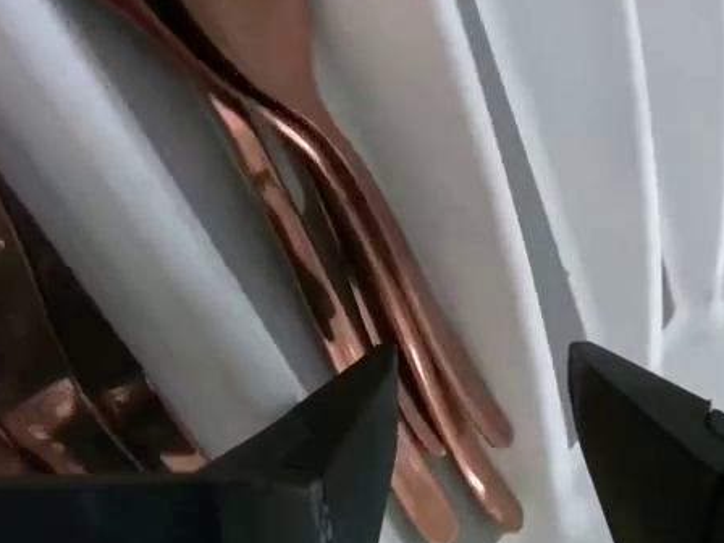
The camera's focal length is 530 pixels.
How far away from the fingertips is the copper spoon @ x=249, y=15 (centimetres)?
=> 8.0
